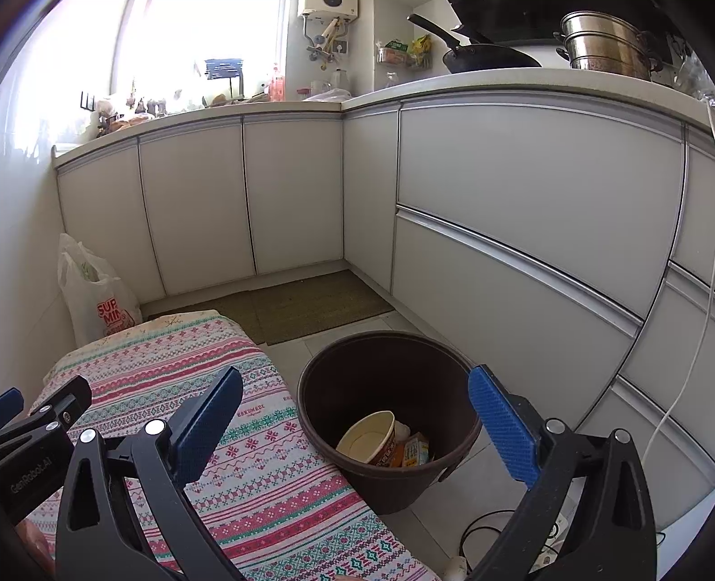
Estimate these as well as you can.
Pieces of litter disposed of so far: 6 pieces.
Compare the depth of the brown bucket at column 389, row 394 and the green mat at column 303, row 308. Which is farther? The green mat.
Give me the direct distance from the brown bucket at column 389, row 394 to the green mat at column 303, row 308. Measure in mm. 616mm.
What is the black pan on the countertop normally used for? Cooking food
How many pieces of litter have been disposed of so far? 6 pieces
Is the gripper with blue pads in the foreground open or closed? The gripper is open.
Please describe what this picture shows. The picture shows a kitchen with pale cabinets, a brown bin containing discarded items on the tiled floor, and a surface covered with a patterned cloth in the foreground.
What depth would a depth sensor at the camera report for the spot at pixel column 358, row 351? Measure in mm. 426mm.
